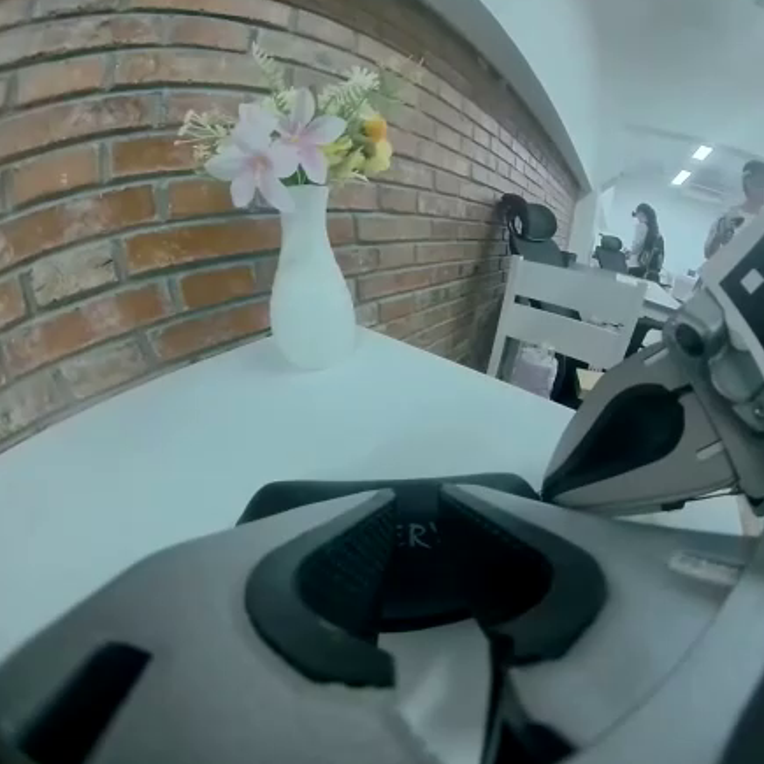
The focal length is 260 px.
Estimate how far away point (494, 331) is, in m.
1.19
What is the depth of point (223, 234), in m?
0.29
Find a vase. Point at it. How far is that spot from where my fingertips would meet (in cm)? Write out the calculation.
Where the fingertips would meet: at (426, 483), depth ≈ 11.0 cm
Vase: at (313, 306), depth ≈ 27.7 cm
Ahead = object depth - fingertip depth = 27.7 - 11.0 = 16.7 cm
Right of the fingertips ≈ -11.1 cm
Down from the fingertips ≈ -11.4 cm
Total distance = √(ahead² + right² + down²) = √(16.7² + (-11.1)² + (-11.4)²) = 23.1 cm
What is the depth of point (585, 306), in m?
0.62
